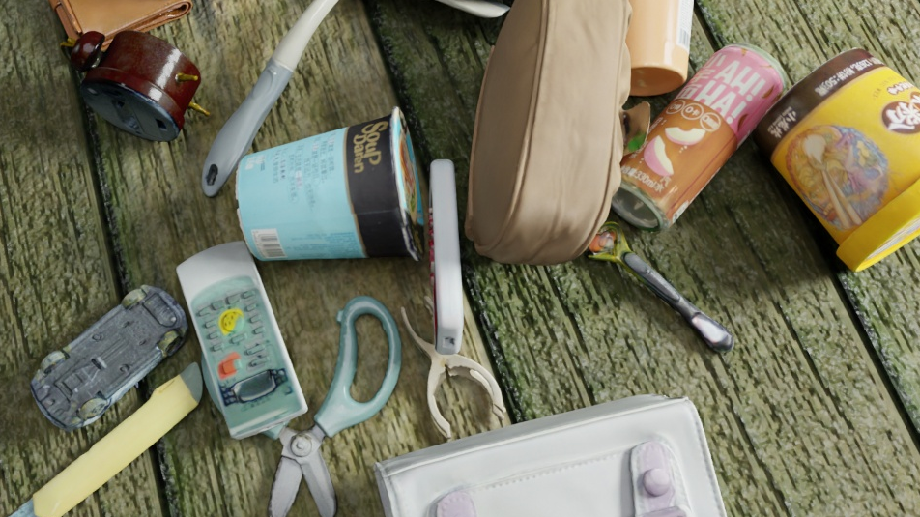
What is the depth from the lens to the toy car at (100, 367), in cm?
64.2
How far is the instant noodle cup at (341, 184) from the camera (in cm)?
63.6
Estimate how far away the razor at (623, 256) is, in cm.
63.1
